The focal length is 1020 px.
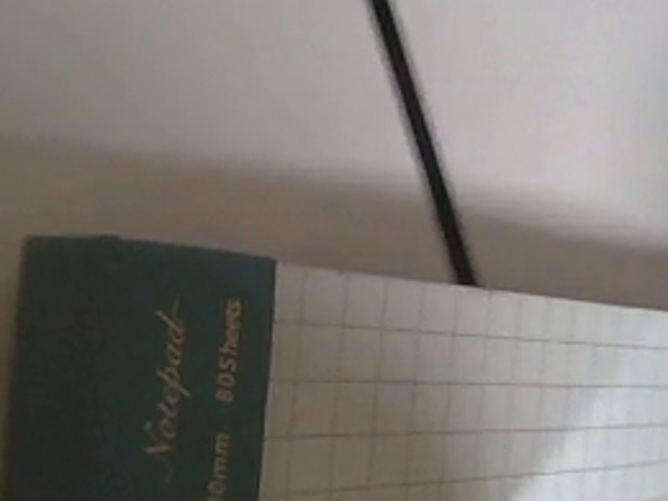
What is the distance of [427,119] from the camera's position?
5.06 inches

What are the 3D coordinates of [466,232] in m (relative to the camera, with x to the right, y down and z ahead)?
(0.017, -0.002, 0.133)

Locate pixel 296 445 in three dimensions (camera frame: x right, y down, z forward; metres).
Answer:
(-0.003, 0.019, 0.097)

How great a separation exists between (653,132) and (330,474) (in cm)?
8.7

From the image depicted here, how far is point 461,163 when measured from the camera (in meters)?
0.132

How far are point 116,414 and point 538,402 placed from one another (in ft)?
0.189

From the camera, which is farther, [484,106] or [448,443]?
[484,106]

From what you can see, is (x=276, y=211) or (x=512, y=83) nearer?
(x=276, y=211)

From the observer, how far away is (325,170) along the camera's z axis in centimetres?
11.9

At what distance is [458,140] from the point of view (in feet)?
0.432

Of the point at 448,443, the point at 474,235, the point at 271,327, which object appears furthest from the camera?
the point at 474,235

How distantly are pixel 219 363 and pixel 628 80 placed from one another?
0.307 ft

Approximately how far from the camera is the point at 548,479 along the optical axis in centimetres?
12.0

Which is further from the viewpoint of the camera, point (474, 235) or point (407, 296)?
point (474, 235)

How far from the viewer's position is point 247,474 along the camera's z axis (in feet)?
0.285

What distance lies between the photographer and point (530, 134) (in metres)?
0.140

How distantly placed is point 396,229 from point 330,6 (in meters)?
0.028

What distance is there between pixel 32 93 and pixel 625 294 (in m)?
0.094

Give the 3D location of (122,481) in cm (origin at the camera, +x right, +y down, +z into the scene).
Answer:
(-1.6, 1.8, 7.9)

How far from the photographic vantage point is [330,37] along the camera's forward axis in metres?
0.119

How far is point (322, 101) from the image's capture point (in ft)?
0.389

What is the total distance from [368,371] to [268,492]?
0.016 m

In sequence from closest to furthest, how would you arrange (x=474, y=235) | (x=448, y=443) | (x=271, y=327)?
1. (x=271, y=327)
2. (x=448, y=443)
3. (x=474, y=235)
